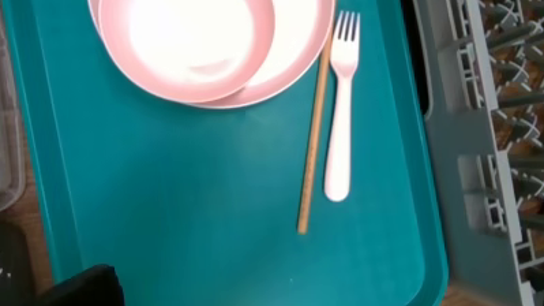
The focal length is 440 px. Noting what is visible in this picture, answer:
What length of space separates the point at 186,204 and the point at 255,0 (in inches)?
6.81

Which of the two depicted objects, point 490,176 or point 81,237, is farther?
point 81,237

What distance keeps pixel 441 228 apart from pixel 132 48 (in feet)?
0.963

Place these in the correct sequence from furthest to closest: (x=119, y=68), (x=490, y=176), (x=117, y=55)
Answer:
(x=119, y=68) > (x=117, y=55) > (x=490, y=176)

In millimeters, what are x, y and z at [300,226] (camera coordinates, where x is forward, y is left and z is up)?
(371, -25, -60)

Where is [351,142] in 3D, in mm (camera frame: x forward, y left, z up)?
(378, -69, 9)

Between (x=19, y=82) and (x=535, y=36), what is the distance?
42.9cm

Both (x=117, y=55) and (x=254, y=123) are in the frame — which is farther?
(x=254, y=123)

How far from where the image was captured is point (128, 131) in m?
0.359

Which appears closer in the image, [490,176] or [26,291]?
[490,176]

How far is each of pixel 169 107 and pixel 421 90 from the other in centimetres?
21.2

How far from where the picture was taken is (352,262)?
0.380 m

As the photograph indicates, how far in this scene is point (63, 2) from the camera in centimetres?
35.4

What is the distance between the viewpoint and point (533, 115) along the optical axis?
0.379 metres

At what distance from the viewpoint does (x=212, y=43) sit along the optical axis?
358 mm

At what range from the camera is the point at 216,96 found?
343 millimetres

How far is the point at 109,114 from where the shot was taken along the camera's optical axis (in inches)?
14.08

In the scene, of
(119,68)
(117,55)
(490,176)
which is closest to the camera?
(490,176)

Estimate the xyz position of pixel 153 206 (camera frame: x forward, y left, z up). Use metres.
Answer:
(0.361, 0.090, -0.041)

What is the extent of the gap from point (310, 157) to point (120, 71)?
163mm

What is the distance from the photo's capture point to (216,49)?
359 mm

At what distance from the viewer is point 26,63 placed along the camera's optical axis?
0.340m

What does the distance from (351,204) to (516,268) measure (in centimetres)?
13.9
